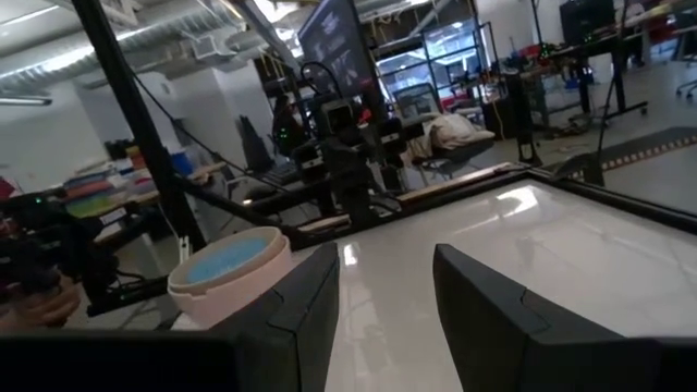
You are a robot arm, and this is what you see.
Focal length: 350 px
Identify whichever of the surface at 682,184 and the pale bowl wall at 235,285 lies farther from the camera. surface at 682,184
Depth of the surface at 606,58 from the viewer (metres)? 3.92
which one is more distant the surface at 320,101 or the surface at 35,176 surface at 35,176
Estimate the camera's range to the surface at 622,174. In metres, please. 2.75
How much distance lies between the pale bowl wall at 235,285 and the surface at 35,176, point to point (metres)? 4.75
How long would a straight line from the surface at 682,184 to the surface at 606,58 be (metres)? 2.28
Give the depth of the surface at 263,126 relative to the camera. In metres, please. 4.88
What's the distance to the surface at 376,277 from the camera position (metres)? 0.54
